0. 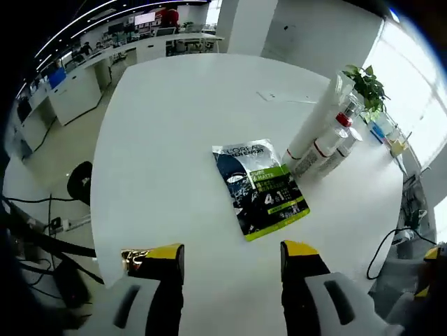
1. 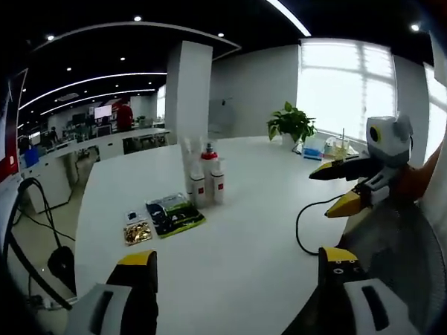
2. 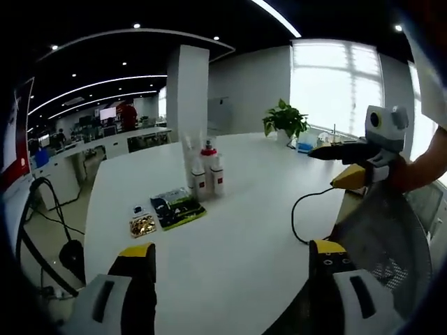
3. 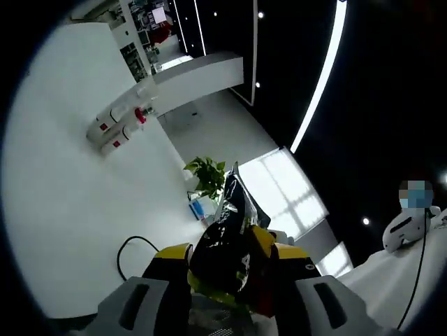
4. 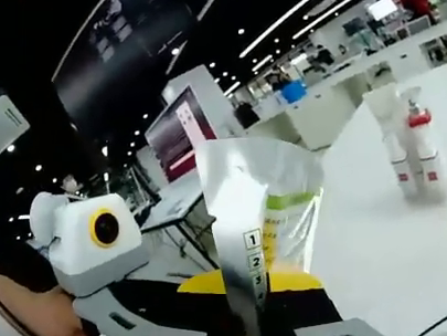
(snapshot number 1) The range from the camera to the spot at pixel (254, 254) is 9.7 inches.
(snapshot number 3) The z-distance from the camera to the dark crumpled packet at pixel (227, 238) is 4.4 inches.
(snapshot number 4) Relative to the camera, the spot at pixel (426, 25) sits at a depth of 73.8 inches.
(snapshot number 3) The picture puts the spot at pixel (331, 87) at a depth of 58.5 inches.
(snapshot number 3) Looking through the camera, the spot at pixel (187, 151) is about 113.3 inches away.
